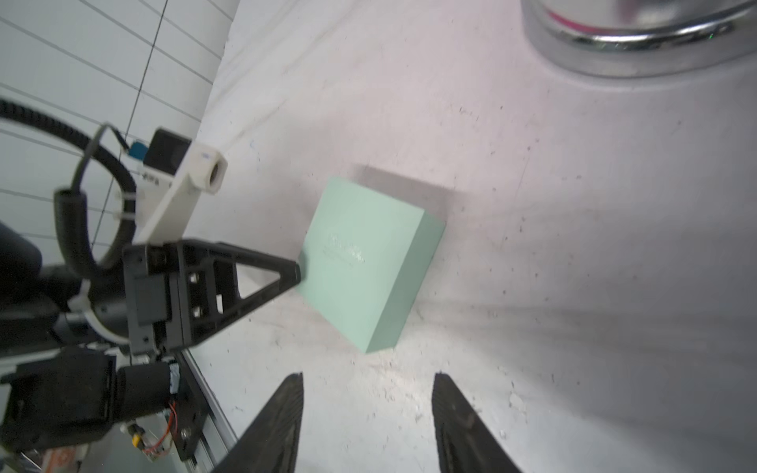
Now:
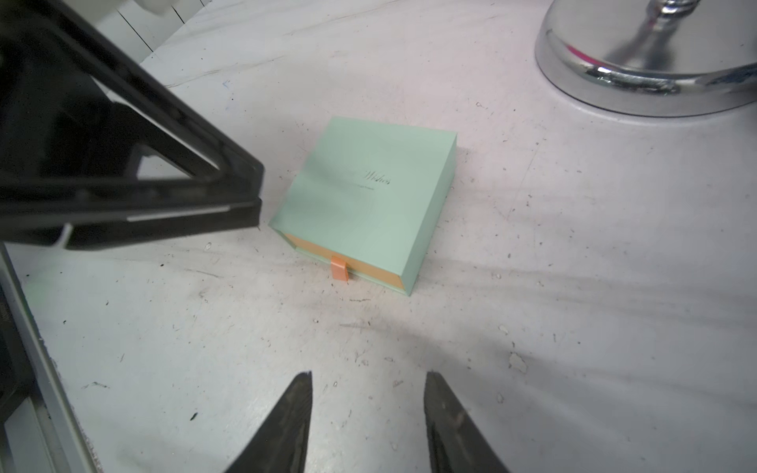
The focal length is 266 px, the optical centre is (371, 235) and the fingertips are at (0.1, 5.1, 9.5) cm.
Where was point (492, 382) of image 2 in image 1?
[495, 419]
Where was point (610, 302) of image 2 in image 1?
[612, 338]
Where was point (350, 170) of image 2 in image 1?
[340, 244]
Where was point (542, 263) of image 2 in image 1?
[538, 298]
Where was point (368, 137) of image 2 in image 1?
[351, 204]
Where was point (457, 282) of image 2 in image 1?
[457, 323]
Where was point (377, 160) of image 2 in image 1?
[357, 233]
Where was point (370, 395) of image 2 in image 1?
[399, 425]
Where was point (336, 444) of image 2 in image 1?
[381, 462]
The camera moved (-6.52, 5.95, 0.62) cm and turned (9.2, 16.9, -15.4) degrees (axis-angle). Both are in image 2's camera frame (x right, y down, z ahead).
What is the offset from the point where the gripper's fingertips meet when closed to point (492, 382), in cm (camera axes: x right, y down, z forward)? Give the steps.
Match in image 1: (495, 419)
Lens distortion: small
With the camera's turn undone = (495, 419) rotated by (-9.2, -16.9, 15.4) degrees = (359, 494)
Shift in x = 359 − 492 = -133 px
Pixels from centre = 359 − 371 = -12 px
Depth = (focal length × move right − pixels from centre × move ahead) ÷ shift = (266 × (-6.52) − (-12) × 0.62) ÷ (-133) = (-1734.32 − (-7.44)) ÷ (-133) = -1726.88 ÷ (-133) = 13.0 cm
Right of the camera ≈ 5.9 cm
Down from the camera ≈ 6.8 cm
From the fingertips = (right, down, depth) − fingertips = (5.9, 6.8, 13.0) − (0.1, 5.1, 9.5) = (5.8, 1.7, 3.5) cm
Would the fingertips close on that exact spot? no
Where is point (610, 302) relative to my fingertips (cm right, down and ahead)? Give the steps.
Match in image 1: (612, 338)
Lens distortion: small
With the camera's turn undone = (612, 338) rotated by (-9.2, -16.9, 15.4) degrees = (476, 413)
Shift in x = 476 − 610 = -134 px
Pixels from centre = 476 − 371 = 105 px
Depth = (focal length × move right − pixels from centre × move ahead) ÷ shift = (266 × (-6.52) − 105 × 0.62) ÷ (-134) = (-1734.32 − 65.1) ÷ (-134) = -1799.42 ÷ (-134) = 13.4 cm
Right of the camera ≈ 12.1 cm
Down from the camera ≈ 3.2 cm
From the fingertips = (right, down, depth) − fingertips = (12.1, 3.2, 13.4) − (0.1, 5.1, 9.5) = (12.0, -1.9, 3.9) cm
Would the fingertips close on that exact spot? no
